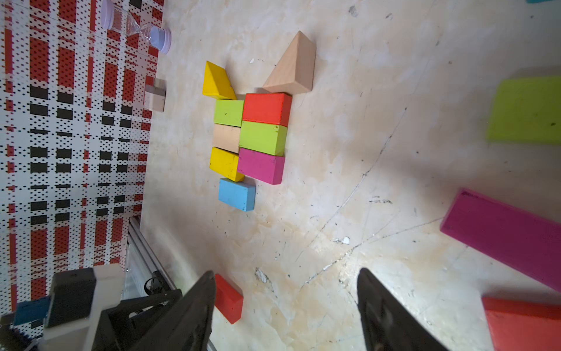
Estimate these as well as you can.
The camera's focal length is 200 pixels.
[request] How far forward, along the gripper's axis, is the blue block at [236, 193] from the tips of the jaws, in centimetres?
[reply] 14.6 centimetres
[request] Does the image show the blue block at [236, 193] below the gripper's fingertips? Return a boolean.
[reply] False
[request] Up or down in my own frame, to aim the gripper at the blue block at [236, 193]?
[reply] Down
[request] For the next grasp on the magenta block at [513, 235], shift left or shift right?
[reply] Right
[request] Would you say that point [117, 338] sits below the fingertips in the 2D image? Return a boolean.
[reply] True
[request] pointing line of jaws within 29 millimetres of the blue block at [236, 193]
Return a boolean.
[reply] False
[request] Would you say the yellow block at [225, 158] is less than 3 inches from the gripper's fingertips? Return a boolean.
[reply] False
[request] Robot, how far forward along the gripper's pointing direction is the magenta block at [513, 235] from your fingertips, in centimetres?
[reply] 1.7 centimetres
